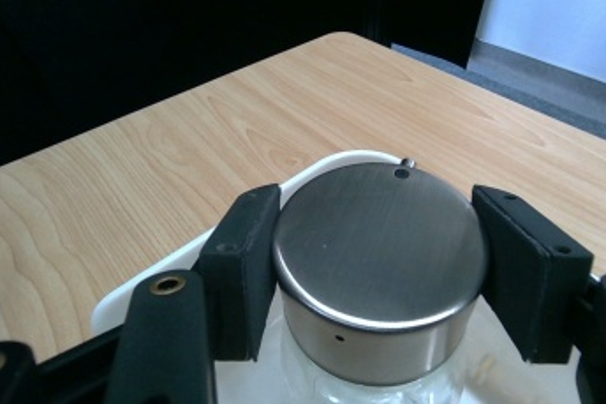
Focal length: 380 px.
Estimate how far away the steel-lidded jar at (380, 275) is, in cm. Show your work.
Real size ≈ 3.8 cm
Endpoints: (279, 275), (483, 275)
Apparent size = 483 - 279 = 204 px
Depth = focal length * real size / apparent size = 380 * 3.8 / 204 = 7.1 cm
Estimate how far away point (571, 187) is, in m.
0.27
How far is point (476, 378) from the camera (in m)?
0.18
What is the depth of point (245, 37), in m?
1.14
